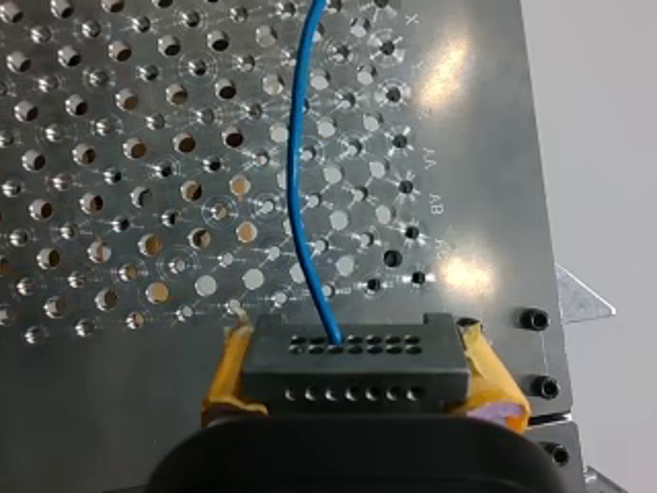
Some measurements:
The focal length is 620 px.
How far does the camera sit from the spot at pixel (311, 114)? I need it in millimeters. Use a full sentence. From the look of it, the spot at pixel (311, 114) is 264 millimetres from the camera.
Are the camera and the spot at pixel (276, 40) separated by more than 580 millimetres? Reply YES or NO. NO
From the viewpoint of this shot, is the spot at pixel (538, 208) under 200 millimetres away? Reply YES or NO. NO
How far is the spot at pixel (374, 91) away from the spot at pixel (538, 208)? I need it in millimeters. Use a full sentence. The spot at pixel (374, 91) and the spot at pixel (538, 208) sit about 88 millimetres from each other.
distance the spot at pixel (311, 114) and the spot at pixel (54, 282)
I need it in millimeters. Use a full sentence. As the crow flies, the spot at pixel (311, 114) to the spot at pixel (54, 282) is 126 millimetres.
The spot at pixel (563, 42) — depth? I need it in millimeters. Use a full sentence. The spot at pixel (563, 42) lies at roughly 288 millimetres from the camera.
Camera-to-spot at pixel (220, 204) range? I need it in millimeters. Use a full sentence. The camera sees the spot at pixel (220, 204) at a depth of 261 millimetres.
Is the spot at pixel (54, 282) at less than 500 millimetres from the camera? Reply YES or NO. YES
